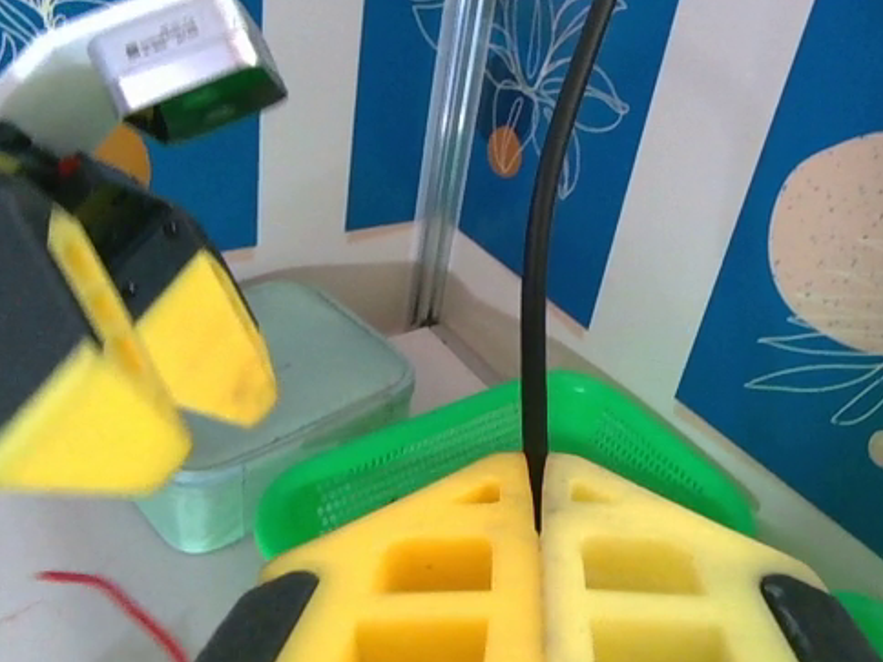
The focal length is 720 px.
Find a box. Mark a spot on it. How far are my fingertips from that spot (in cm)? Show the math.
Where the fingertips would meet: at (539, 495), depth ≈ 9.4 cm
Box: at (343, 380), depth ≈ 69.1 cm
Ahead = object depth - fingertip depth = 69.1 - 9.4 = 59.7 cm
Right of the fingertips ≈ -18.0 cm
Down from the fingertips ≈ 10.3 cm
Total distance = √(ahead² + right² + down²) = √(59.7² + (-18.0)² + 10.3²) = 63.2 cm
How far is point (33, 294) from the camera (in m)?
0.142
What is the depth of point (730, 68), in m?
0.600
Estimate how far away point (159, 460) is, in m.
0.158
